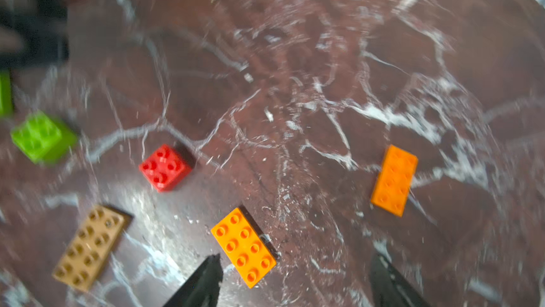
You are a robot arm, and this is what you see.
(1) Quick check: does the small green brick at (44, 139) need to move right to match the stationary gripper's horizontal position?
Solution: Yes.
(2) To bring the orange brick at (391, 190) over to the small green brick at (44, 139), does the robot need to move it down or up in the image?
Solution: Up.
(3) I'm trying to figure out the layout here. Is the orange brick at (391, 190) on the left or the right of the small green brick at (44, 139) in the photo?
Solution: Right.
